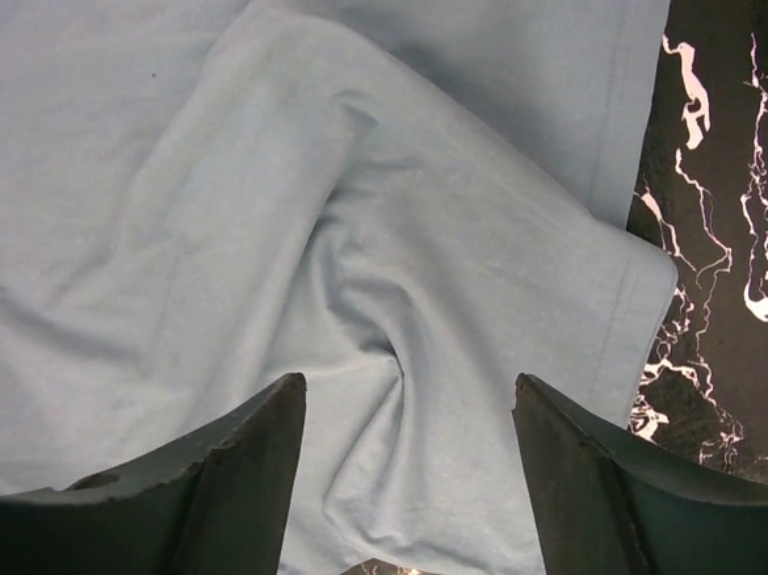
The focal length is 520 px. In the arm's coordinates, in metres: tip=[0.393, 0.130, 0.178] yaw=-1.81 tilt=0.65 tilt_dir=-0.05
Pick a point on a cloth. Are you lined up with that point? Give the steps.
Cloth: at (238, 200)
Where the gripper would land if lowered vertically: (451, 289)
Offset right in the image ≈ -0.128 m
Offset up in the image ≈ 0.053 m
Image right, in the arm's axes = (cos(yaw), sin(yaw)) = (cos(-1.81), sin(-1.81)) = (-0.237, -0.972)
Image up, in the arm's axes = (-sin(yaw), cos(yaw)) = (0.972, -0.237)
Move = offset right × image right + offset up × image up = -0.128 × (-0.237, -0.972) + 0.053 × (0.972, -0.237) = (0.082, 0.112) m
New position = tip + move = (0.393, 0.130) + (0.082, 0.112) = (0.475, 0.242) m
Distance to move = √(0.082² + 0.112²) = 0.139 m
Lined up (within 0.02 m)? 0.139 ≥ 0.02, so no
